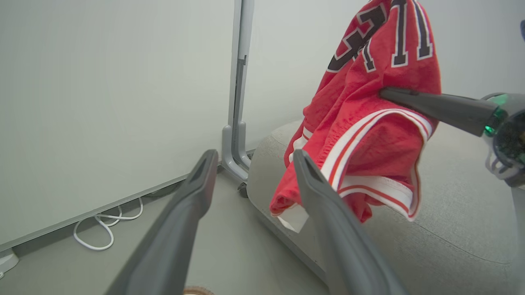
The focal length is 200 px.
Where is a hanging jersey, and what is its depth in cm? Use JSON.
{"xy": [369, 123], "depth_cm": 15.8}
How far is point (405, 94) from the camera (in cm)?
16.5
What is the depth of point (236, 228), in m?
0.67
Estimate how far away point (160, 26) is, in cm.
49.5
